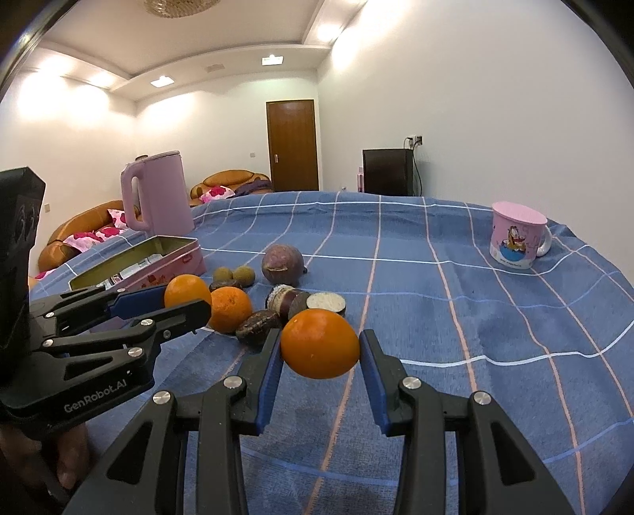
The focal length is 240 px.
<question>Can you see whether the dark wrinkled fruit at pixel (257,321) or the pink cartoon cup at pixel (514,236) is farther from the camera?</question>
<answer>the pink cartoon cup</answer>
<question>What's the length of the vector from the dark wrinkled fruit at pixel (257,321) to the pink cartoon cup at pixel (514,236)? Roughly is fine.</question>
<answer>36 cm</answer>
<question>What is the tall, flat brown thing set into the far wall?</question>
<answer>It is a closed door.</answer>
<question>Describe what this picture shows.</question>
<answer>A black gripper reaches toward an orange fruit on a table covered with a blue striped cloth, with other fruits, a tray, a pitcher and a pink mug around it, in a white-walled room with brown sofas.</answer>
